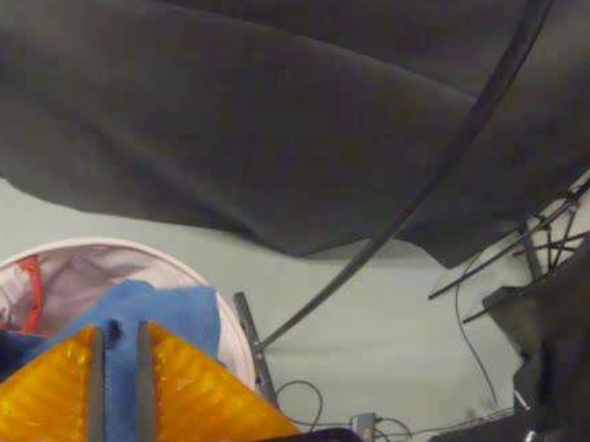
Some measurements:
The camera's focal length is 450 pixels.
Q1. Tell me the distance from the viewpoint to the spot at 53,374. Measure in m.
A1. It's 0.101m away.

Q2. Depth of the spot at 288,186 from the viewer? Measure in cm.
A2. Roughly 80.4cm.

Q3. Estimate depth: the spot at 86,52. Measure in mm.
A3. Maybe 519mm.

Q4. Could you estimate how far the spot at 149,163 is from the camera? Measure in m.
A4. I'd say 0.741m.

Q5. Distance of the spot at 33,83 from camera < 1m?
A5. yes

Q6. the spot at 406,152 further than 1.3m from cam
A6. no

